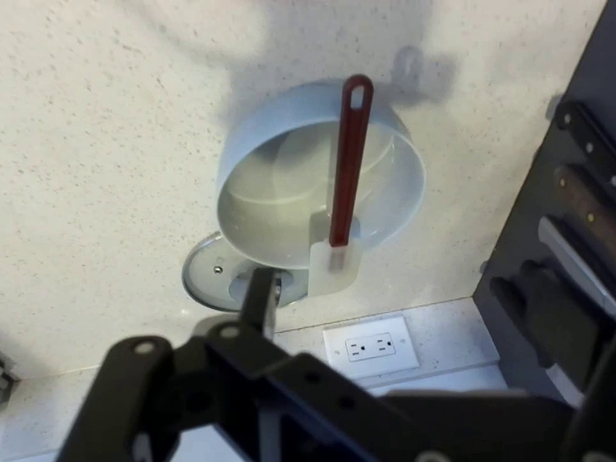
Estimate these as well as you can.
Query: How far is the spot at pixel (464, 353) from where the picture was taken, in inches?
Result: 26.7 in
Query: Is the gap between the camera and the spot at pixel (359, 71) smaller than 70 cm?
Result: Yes
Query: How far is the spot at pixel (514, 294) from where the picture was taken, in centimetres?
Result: 57.4 cm
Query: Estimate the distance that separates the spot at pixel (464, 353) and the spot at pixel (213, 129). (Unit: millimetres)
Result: 493 mm
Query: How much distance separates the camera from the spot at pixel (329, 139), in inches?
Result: 16.5 in
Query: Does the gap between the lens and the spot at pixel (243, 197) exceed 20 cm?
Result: Yes
